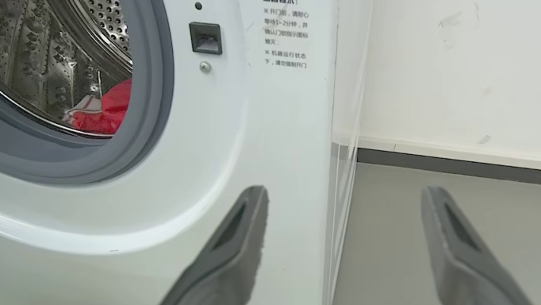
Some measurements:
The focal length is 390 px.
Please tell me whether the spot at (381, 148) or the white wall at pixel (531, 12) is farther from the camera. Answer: the spot at (381, 148)
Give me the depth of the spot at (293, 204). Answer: 34.3 centimetres
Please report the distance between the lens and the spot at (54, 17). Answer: 75.3 centimetres
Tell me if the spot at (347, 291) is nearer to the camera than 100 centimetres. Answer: yes
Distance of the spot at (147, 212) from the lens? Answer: 42.8 centimetres
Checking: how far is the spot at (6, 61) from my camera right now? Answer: 60.9 centimetres
